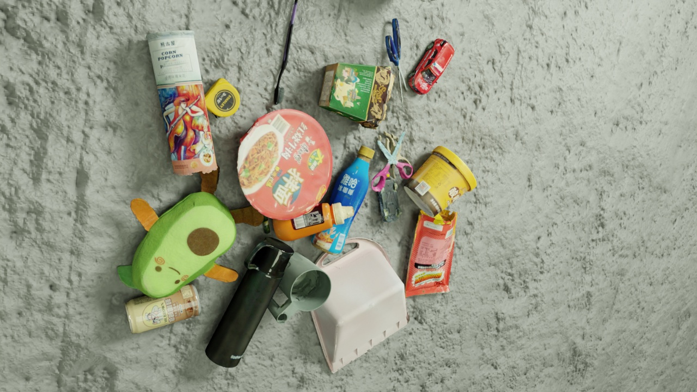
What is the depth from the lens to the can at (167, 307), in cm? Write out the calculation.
Edge pixels: (127, 318), (198, 299)
Real span across the line of sight ≈ 12.7 cm
Apparent span = √((198 − 127)² + (318 − 299)²) = 73 px
Focal length ≈ 500 px
Depth = focal length × real span / apparent span = 500 × 12.7 / 73 = 87.0 cm
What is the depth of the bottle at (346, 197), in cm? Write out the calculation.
Edge pixels: (368, 147), (323, 251)
Real span across the line of sight ≈ 22.3 cm
Apparent span = √((368 − 323)² + (251 − 147)²) = 113 px
Depth = focal length × real span / apparent span = 500 × 22.3 / 113 = 98.7 cm
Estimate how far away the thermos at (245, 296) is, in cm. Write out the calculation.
Edge pixels: (277, 239), (219, 365)
Real span across the line of sight ≈ 25.4 cm
Apparent span = √((277 − 219)² + (365 − 239)²) = 139 px
Depth = focal length × real span / apparent span = 500 × 25.4 / 139 = 91.4 cm
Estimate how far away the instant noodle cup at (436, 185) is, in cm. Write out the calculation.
Edge pixels: (414, 203), (462, 160)
Real span across the line of sight ≈ 13.6 cm
Apparent span = √((462 − 414)² + (203 − 160)²) = 64 px
Depth = focal length × real span / apparent span = 500 × 13.6 / 64 = 106.2 cm
